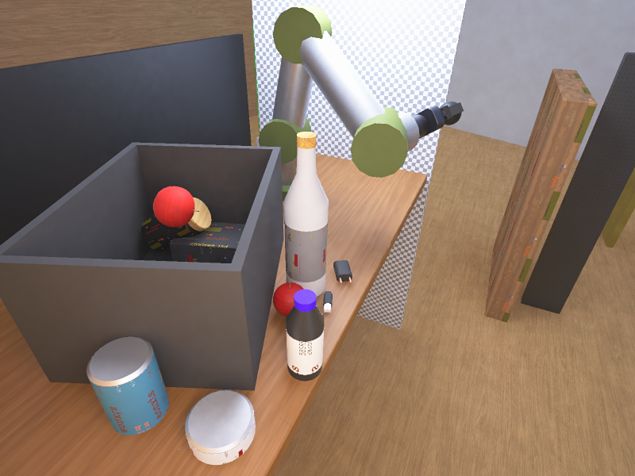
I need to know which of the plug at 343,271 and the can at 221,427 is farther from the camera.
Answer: the plug
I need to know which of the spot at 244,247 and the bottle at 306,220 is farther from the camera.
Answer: the bottle at 306,220
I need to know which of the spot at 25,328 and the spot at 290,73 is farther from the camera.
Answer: the spot at 290,73
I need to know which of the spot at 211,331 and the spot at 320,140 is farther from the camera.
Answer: the spot at 320,140
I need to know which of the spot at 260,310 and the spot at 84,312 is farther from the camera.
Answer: the spot at 260,310
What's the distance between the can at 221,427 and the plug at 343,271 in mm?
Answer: approximately 371 millimetres
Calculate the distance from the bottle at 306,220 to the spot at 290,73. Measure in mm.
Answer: approximately 437 millimetres
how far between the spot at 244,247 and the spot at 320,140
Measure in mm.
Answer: approximately 912 millimetres
